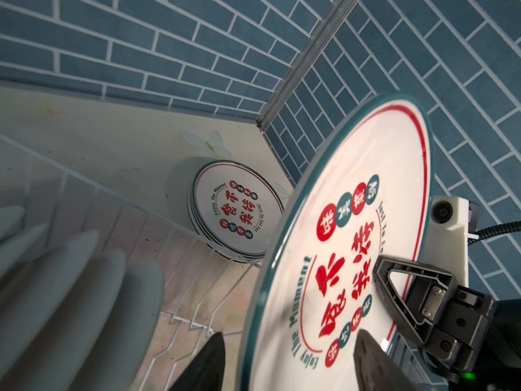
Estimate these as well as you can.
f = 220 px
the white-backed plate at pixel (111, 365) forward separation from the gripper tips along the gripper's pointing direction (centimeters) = 2
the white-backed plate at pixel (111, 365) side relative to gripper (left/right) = left
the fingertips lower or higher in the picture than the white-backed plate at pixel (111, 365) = higher
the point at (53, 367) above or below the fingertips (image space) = below
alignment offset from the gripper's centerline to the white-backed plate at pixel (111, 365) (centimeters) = 10 left, 5 down
